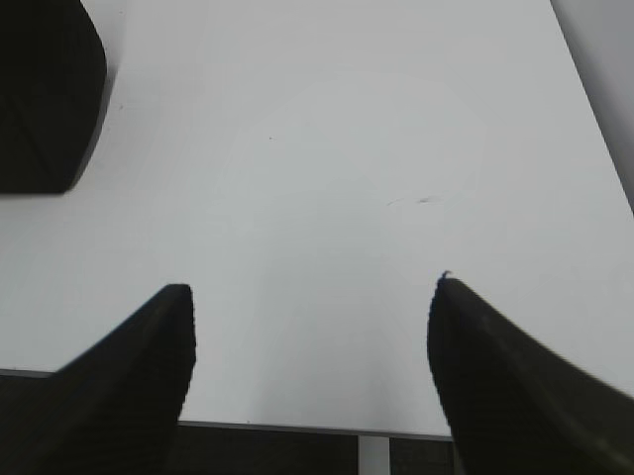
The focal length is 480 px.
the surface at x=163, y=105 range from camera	44.0 centimetres
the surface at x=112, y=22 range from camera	49.7 centimetres
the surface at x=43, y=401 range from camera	7.2 centimetres
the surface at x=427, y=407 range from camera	31.2 centimetres
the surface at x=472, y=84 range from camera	47.6 centimetres
